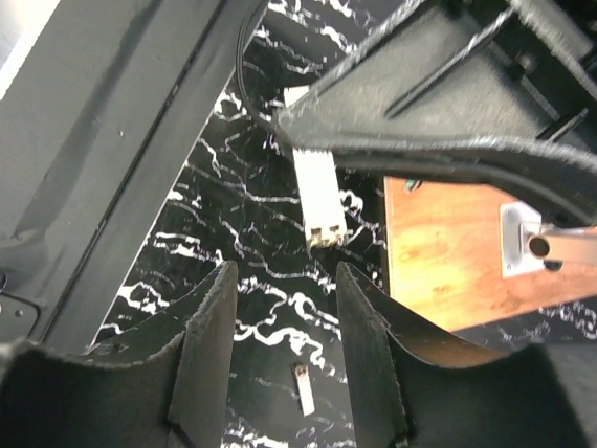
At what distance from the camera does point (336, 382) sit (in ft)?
1.611

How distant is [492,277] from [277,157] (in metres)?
0.338

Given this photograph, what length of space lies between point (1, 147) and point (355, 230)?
0.362 metres

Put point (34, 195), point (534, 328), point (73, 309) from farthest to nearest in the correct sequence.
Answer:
point (534, 328)
point (73, 309)
point (34, 195)

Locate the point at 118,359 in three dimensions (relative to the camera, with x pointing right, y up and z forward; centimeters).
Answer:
(-3.0, -2.2, 6.7)

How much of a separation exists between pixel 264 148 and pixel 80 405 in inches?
16.03

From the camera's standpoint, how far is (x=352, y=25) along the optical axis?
468mm

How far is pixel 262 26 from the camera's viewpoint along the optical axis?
0.430m

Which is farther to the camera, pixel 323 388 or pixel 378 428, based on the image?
pixel 323 388

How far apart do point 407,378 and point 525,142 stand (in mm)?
95

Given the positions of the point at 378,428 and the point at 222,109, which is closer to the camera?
the point at 378,428

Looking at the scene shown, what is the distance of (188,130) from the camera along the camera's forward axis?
1.345 feet

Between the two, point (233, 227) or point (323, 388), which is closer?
point (233, 227)

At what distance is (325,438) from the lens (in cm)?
49.0

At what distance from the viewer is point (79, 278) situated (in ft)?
1.257

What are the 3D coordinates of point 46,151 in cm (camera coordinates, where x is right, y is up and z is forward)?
(-22.7, 6.6, 36.1)

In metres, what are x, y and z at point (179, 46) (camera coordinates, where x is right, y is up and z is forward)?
(-0.118, 0.176, 0.399)

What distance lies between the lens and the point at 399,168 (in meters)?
0.154

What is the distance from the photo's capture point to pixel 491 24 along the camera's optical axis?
128 millimetres

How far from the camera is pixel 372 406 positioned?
0.089 meters

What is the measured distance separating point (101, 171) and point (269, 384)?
287mm

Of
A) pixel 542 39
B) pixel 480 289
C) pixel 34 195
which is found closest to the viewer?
pixel 542 39

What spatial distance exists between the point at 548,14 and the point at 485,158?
4.6 cm
